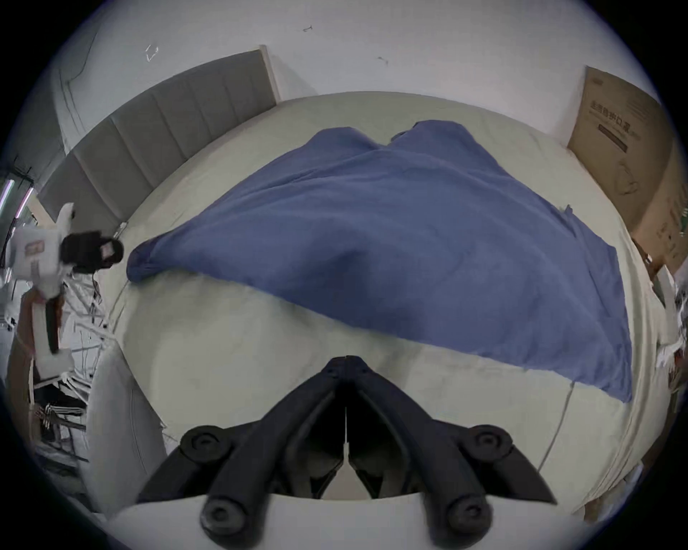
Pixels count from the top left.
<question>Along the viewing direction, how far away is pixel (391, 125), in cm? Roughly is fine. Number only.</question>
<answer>36</answer>
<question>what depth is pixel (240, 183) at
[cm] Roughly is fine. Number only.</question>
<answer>29</answer>
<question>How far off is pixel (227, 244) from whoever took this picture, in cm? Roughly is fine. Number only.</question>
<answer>20</answer>
